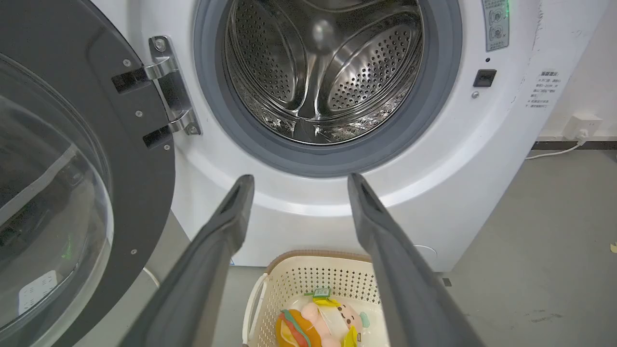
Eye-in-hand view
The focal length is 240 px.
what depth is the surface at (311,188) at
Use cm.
43.4 centimeters

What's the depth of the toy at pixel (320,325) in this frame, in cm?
43.6 centimeters

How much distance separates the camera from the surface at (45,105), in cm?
21.7 centimeters

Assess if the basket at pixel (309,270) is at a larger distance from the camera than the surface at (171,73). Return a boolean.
true

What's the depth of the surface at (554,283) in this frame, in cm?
53.0 centimeters

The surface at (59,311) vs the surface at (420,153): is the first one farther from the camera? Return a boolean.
false

